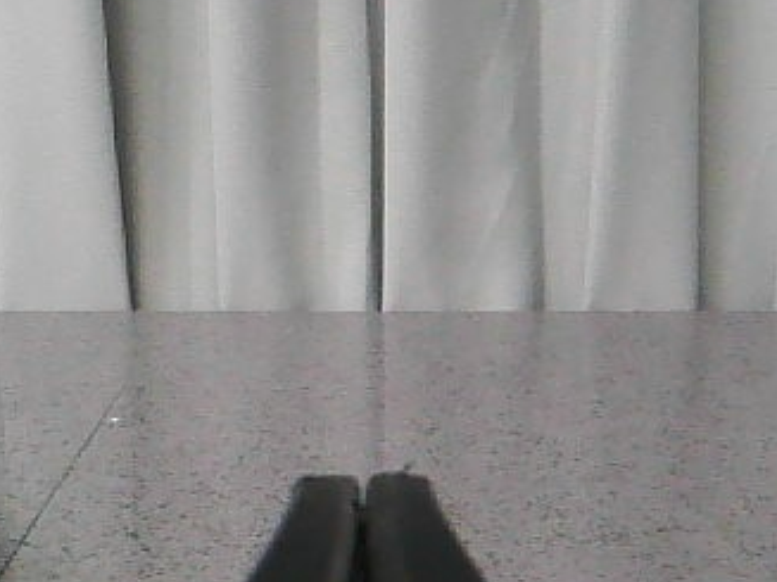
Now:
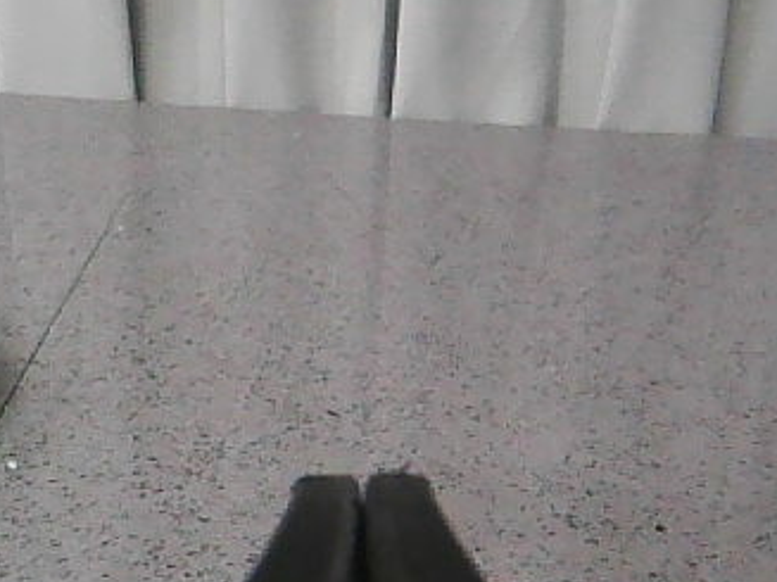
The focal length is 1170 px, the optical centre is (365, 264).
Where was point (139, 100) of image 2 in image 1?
[134, 309]
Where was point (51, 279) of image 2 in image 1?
[44, 468]
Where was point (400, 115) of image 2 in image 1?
[390, 307]
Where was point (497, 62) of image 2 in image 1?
[481, 252]
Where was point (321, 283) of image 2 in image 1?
[317, 456]
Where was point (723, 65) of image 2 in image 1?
[701, 242]
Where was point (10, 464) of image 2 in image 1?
out of view
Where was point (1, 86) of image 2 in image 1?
out of view
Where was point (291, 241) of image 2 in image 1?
[285, 421]
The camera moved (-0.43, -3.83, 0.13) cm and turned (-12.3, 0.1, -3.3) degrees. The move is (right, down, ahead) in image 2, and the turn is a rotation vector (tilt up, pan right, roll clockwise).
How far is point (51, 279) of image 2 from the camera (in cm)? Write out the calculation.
Same point in image 1: (44, 468)
Lens distortion: small
Corrected for the turn = (44, 468) rotated by (12.3, -0.1, 3.3) degrees = (42, 196)
Disparity in y = 196 - 279 = -83 px
Pixels from centre = 196 - 264 = -68 px
Depth = (focal length * move down - pixels from centre * move ahead) / disparity = (1170 * (-3.83) - (-68) * 0.13) / (-83) = (-4481.1 - (-8.84)) / (-83) = -4472.26 / (-83) = 53.9 cm
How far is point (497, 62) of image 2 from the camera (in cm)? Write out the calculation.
Same point in image 1: (481, 252)
Lens distortion: small
Corrected for the turn = (481, 252) rotated by (12.3, -0.1, 3.3) degrees = (490, 3)
Disparity in y = 3 - 62 = -59 px
Pixels from centre = 3 - 264 = -261 px
Depth = (focal length * move down - pixels from centre * move ahead) / disparity = (1170 * (-3.83) - (-261) * 0.13) / (-59) = (-4481.1 - (-33.93)) / (-59) = -4447.17 / (-59) = 75.4 cm
